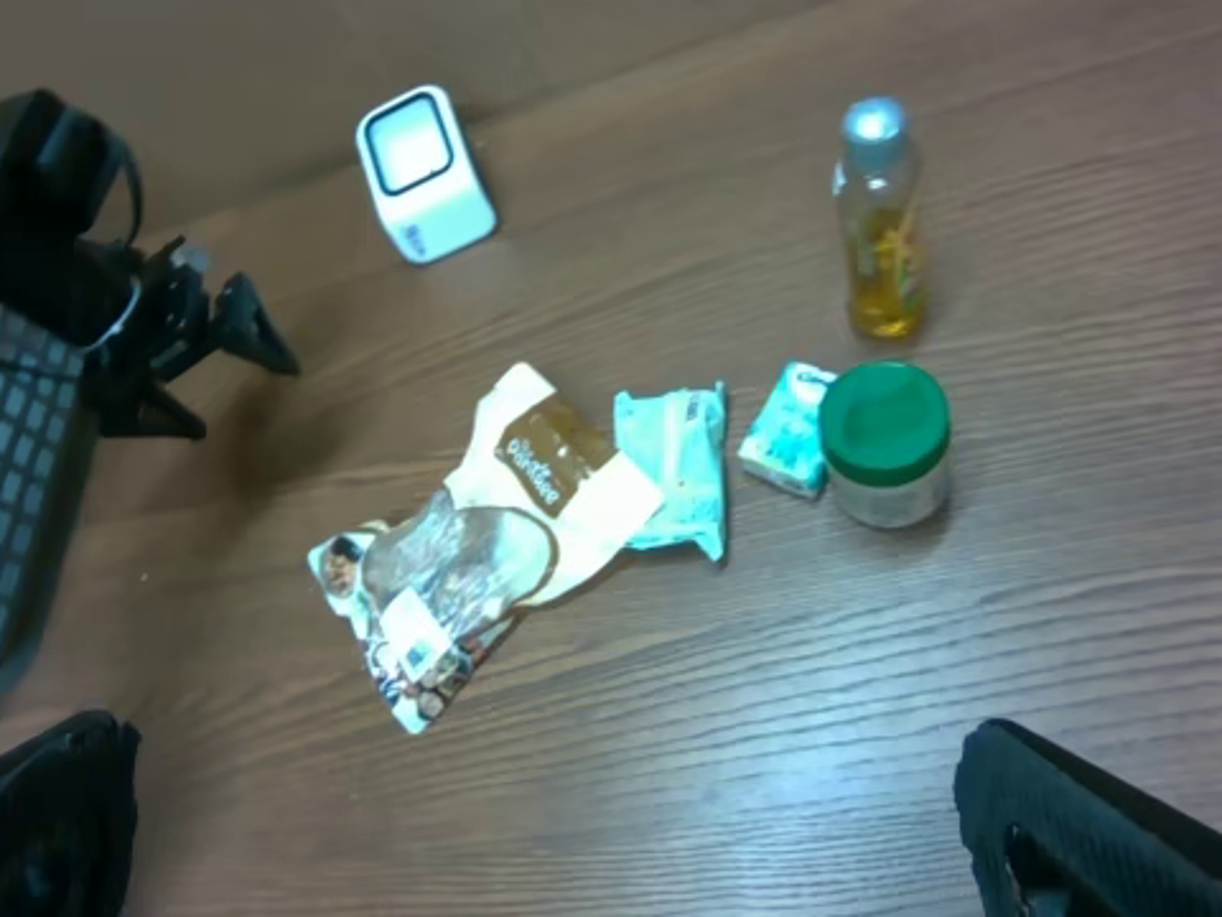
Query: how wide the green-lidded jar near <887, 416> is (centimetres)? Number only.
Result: 6.1
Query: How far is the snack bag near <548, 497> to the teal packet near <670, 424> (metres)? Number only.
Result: 0.094
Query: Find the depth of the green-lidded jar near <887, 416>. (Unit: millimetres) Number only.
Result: 428
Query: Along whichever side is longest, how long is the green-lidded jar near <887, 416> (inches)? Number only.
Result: 3.6
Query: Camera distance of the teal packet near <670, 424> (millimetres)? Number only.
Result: 547
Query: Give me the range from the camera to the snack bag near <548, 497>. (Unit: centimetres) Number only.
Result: 53.5
